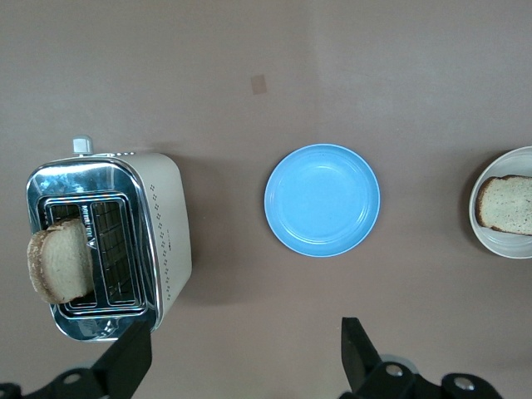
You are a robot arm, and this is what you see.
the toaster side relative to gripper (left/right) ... left
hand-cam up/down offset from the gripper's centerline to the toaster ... 5 cm up
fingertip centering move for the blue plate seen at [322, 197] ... 10 cm to the right and 4 cm up
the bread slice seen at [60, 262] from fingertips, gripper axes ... 24 cm to the left, 3 cm down and 22 cm forward
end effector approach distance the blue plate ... 41 cm
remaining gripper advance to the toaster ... 24 cm
